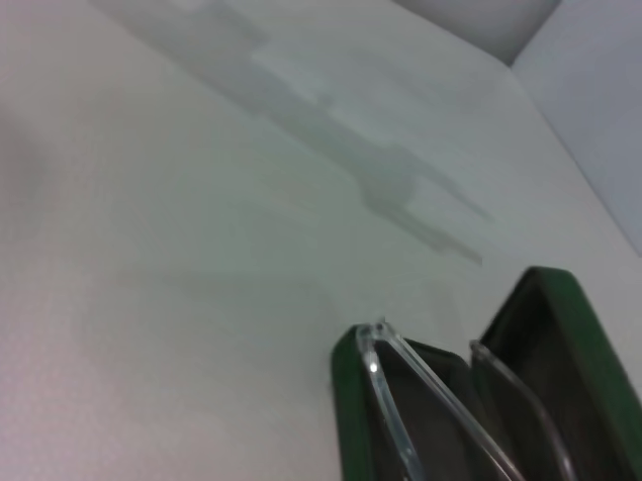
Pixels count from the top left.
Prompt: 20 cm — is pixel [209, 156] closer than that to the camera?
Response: no

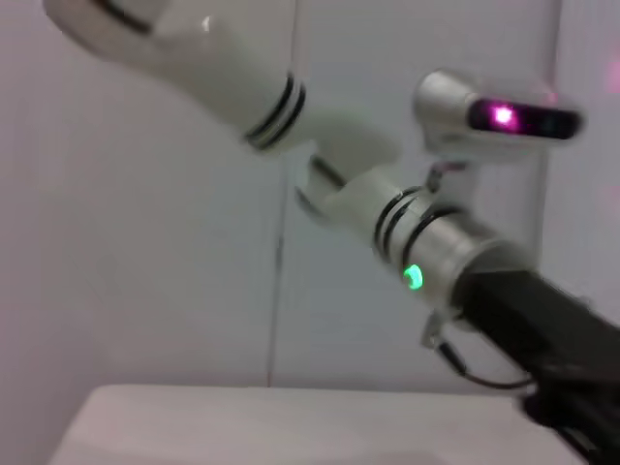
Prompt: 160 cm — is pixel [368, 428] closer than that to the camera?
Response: yes

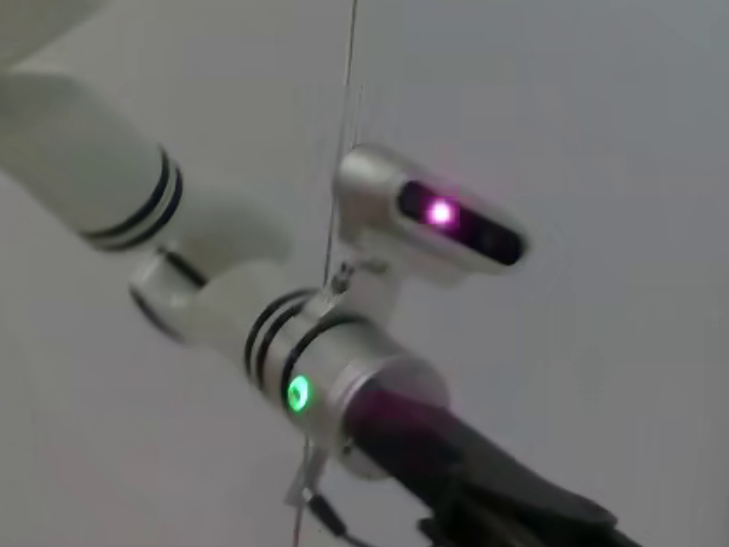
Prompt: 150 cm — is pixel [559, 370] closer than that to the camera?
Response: yes

